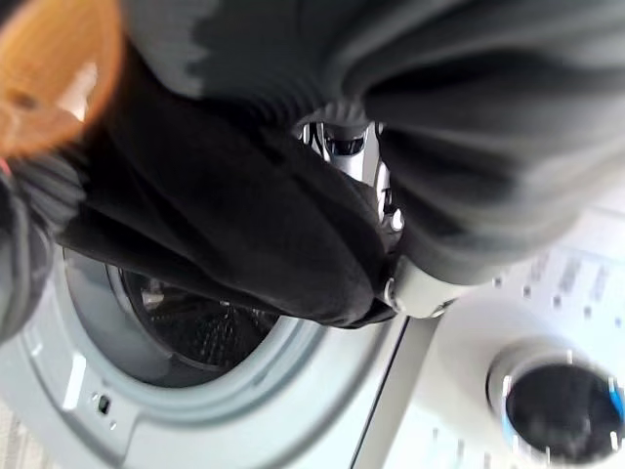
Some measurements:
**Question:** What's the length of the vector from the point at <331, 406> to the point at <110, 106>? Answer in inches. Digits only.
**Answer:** 8.9

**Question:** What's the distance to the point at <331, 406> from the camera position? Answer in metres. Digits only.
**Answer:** 0.230

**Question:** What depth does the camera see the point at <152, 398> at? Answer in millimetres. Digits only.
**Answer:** 288

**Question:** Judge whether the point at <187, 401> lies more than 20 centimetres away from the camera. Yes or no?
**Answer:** Yes

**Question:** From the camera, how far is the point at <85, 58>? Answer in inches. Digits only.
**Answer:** 2.7

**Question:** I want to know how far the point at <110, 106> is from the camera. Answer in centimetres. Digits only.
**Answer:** 7.7

